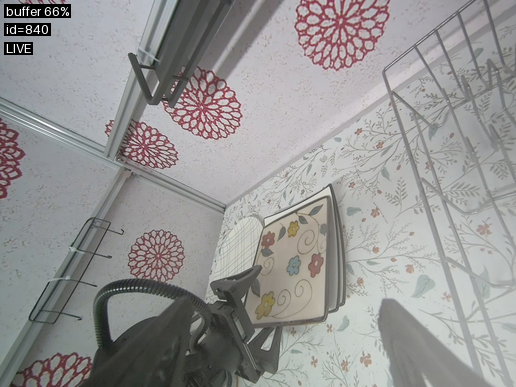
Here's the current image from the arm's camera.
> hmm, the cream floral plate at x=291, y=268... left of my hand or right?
right
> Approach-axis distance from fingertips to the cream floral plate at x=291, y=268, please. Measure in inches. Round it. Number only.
10
